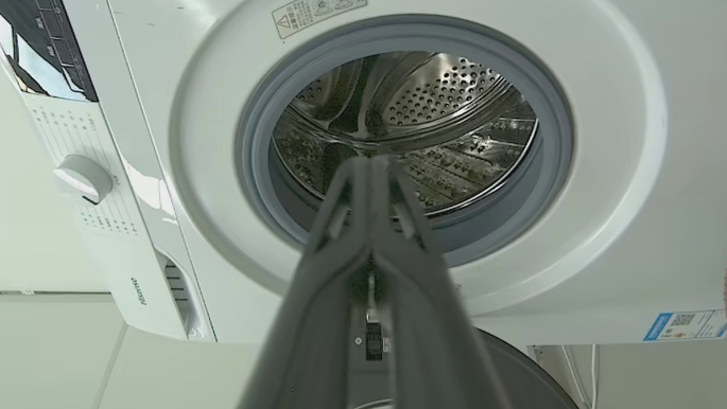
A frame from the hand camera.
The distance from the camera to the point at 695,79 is 447mm.
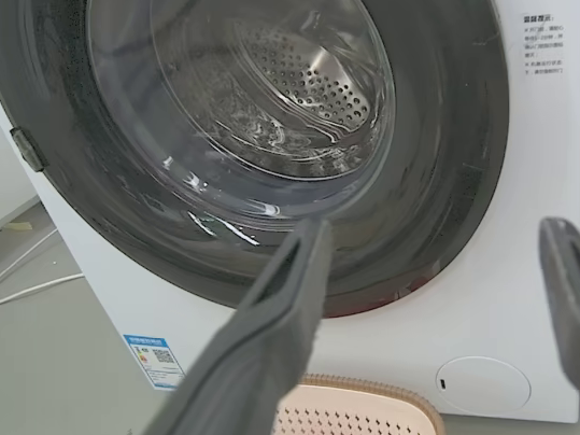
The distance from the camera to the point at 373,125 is 536mm.
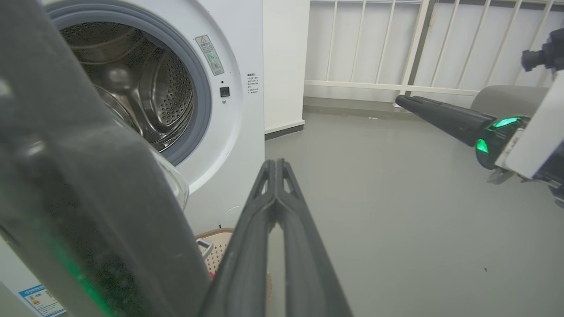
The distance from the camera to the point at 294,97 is 1379mm.
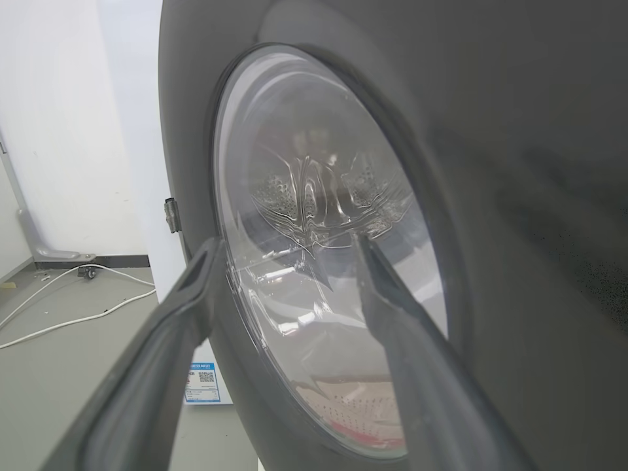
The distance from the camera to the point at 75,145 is 936mm.
